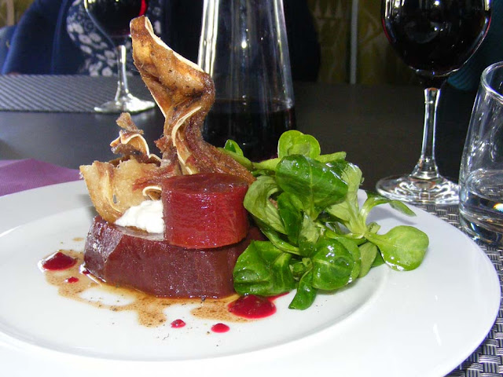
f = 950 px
The difference in camera distance, the spot at pixel column 236, row 62 minus the spot at pixel column 111, row 317, is 0.146 meters.
Going straight from the spot at pixel column 233, row 5 to the lamb's lettuce seen at column 316, row 225 covers 0.192 meters.
In the real scene, the white cheese seen at column 145, row 217 and the beetroot slice seen at column 161, row 261 are separated by 0.032 meters, point to point.
